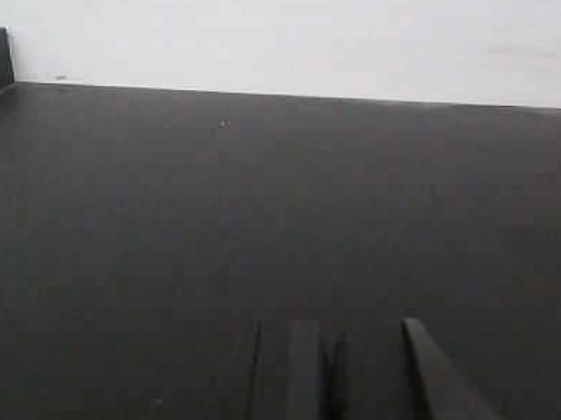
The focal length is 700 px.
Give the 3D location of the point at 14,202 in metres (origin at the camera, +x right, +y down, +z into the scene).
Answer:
(-0.218, -0.007, 0.596)

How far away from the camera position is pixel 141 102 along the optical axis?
0.850 m

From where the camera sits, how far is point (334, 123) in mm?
799

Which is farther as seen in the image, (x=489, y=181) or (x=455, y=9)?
(x=455, y=9)

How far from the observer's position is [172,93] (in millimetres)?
891

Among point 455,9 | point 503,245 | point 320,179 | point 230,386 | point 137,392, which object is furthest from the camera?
point 455,9

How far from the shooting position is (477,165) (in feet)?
2.283

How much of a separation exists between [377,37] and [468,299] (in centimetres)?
48.1

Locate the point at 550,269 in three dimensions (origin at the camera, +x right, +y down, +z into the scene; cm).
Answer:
(20.0, 4.5, 51.2)

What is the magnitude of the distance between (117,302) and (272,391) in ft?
1.258

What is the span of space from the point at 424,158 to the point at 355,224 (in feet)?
0.571

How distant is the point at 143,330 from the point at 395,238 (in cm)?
21.4

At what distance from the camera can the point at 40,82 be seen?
3.019 feet

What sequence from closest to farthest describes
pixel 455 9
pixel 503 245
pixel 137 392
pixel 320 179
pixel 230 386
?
pixel 230 386 → pixel 137 392 → pixel 503 245 → pixel 320 179 → pixel 455 9

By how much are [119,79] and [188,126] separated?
7.50 inches

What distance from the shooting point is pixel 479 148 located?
0.737 m

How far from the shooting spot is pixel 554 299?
0.474m

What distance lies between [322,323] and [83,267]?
177 millimetres

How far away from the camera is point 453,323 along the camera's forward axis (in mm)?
447

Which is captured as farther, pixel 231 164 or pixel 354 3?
pixel 354 3

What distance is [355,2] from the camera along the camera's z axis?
0.847 meters

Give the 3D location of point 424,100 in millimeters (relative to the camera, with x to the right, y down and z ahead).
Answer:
(188, -143, 897)

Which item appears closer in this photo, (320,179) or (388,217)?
(388,217)
